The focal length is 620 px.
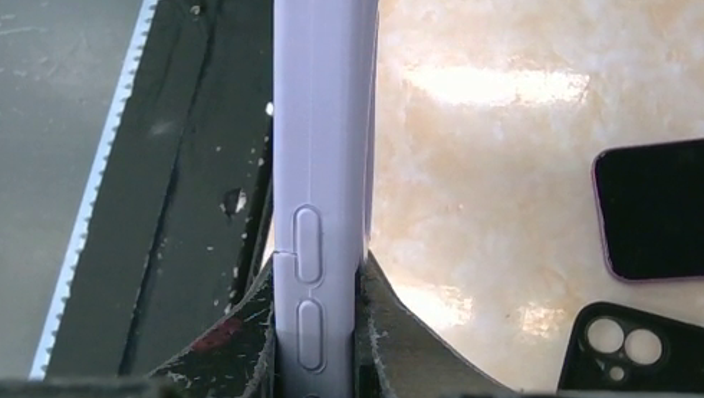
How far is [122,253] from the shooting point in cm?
40.2

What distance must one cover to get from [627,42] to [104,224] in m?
0.34

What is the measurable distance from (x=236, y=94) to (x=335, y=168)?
342 millimetres

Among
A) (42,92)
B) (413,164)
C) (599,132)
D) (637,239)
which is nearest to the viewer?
(637,239)

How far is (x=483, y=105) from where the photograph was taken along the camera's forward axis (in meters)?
0.37

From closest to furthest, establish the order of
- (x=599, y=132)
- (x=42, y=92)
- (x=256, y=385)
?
(x=256, y=385) < (x=599, y=132) < (x=42, y=92)

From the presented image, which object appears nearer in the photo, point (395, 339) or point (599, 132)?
point (395, 339)

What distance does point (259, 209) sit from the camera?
390 mm

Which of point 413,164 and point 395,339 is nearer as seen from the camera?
point 395,339

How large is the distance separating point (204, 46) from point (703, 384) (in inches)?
14.02

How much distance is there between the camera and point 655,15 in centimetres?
35.1

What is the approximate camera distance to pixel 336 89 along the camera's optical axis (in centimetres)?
8.4

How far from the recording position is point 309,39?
0.271 feet

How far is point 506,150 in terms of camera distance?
1.164 feet

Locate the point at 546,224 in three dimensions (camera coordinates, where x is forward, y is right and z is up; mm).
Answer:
(337, 105, -14)

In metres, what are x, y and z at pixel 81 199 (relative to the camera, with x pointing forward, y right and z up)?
(0.423, -0.186, 0.000)

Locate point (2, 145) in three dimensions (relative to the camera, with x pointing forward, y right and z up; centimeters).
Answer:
(45.7, -26.1, 4.0)

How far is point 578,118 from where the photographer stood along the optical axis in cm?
34.8

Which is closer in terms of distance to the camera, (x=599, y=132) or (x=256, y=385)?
(x=256, y=385)

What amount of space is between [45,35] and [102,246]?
0.19 m

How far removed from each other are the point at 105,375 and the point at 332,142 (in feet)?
1.15

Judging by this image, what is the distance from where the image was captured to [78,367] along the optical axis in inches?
15.27

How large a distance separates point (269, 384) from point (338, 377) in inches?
0.81
